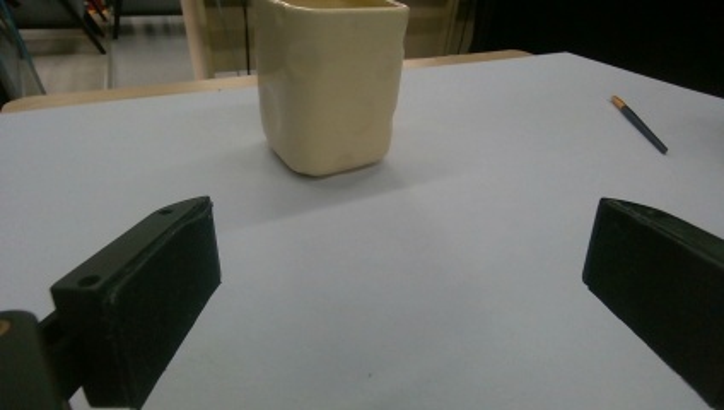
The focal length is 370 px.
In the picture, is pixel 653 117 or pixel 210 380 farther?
pixel 653 117

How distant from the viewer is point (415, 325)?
17.6cm

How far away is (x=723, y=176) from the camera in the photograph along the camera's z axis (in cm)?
31.9

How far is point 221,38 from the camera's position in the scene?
1.449m

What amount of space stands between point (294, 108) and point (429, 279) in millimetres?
133

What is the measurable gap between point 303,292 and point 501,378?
0.098m

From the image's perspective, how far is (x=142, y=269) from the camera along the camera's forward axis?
62 millimetres

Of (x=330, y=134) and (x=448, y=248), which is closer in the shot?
(x=448, y=248)

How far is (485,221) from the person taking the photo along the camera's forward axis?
245 millimetres

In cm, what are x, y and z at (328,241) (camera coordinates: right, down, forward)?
(-2.0, 2.1, 21.8)

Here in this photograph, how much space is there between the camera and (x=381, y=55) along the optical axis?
0.757ft

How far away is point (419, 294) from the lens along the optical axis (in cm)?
19.2

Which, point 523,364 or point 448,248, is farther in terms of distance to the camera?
point 448,248

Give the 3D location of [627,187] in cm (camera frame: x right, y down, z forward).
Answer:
(21.3, -1.5, 29.6)

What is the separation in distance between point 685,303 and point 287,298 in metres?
0.153

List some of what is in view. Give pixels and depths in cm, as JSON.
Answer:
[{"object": "cup", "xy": [332, 81], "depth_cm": 22.4}, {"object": "stick", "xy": [641, 125], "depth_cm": 38.9}]

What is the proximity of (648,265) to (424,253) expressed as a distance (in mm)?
141

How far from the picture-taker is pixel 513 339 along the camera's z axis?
17.4 centimetres
